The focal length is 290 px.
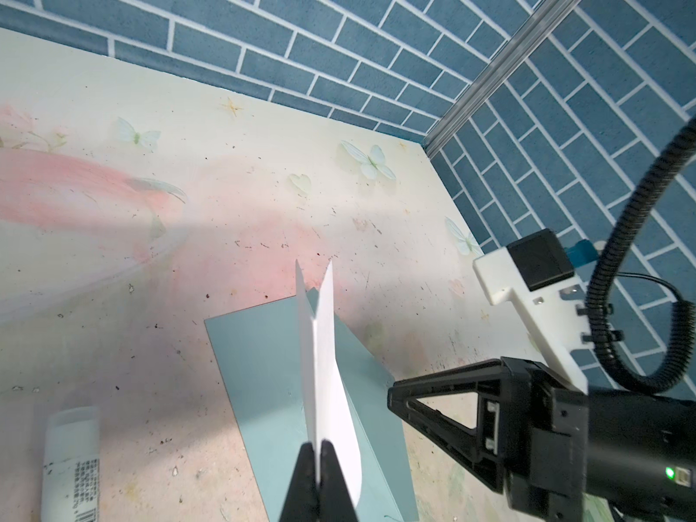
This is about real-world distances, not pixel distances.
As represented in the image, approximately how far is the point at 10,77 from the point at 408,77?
56.3cm

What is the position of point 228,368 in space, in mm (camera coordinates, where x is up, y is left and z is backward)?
(-86, 103, -234)

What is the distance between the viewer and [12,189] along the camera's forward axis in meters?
0.208

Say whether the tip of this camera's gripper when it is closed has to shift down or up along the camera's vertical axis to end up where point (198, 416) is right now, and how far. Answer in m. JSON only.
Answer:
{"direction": "down", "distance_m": 0.053}

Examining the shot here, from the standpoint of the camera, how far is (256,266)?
0.302 meters

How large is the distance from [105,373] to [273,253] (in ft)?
0.601

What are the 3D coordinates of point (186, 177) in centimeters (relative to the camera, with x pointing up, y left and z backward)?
(8.4, 17.8, -30.7)

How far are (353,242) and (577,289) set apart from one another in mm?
263

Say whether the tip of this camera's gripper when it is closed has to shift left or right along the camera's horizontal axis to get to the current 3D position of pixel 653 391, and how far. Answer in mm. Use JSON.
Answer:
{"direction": "right", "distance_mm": 177}

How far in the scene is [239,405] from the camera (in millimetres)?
225

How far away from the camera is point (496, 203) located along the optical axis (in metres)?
0.679

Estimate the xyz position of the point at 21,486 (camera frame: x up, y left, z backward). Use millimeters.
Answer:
(-120, 187, -137)

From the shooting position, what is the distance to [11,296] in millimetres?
175

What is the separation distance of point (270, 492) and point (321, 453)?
0.581 ft

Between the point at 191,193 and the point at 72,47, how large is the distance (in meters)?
0.234

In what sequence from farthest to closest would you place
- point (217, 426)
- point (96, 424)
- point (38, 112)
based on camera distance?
1. point (38, 112)
2. point (217, 426)
3. point (96, 424)

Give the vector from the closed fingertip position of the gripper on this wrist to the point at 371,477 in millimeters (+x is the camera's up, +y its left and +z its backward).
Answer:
(-129, -33, -171)

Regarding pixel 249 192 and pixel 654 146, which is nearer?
pixel 249 192

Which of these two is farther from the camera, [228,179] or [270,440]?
[228,179]

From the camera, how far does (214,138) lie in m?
0.360

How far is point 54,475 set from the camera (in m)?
0.133

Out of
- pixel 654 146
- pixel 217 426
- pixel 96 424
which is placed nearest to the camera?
pixel 96 424

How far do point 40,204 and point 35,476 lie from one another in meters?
0.189

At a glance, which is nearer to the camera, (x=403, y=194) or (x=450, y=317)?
(x=450, y=317)

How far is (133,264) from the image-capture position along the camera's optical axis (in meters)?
0.231

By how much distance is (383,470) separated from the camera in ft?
0.887

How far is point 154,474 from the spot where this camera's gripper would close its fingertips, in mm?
164
